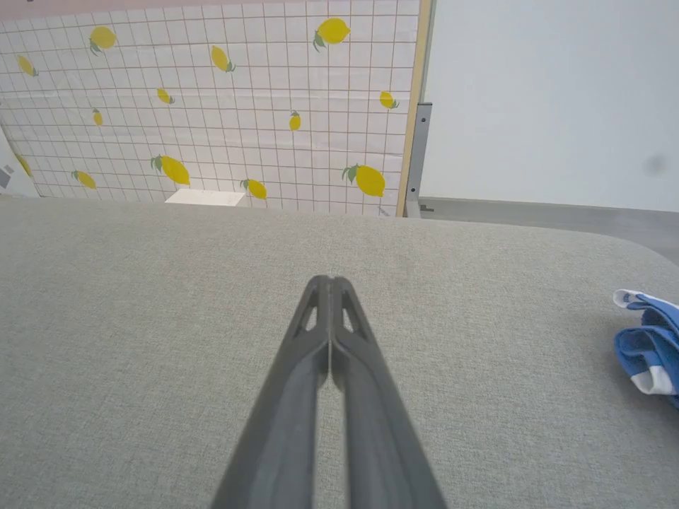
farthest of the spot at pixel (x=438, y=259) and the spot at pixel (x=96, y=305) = spot at pixel (x=438, y=259)
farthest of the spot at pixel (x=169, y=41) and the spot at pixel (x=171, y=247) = spot at pixel (x=169, y=41)
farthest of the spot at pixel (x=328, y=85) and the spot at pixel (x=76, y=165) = spot at pixel (x=76, y=165)
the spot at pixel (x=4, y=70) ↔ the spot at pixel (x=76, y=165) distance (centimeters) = 31
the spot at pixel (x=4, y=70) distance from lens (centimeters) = 90
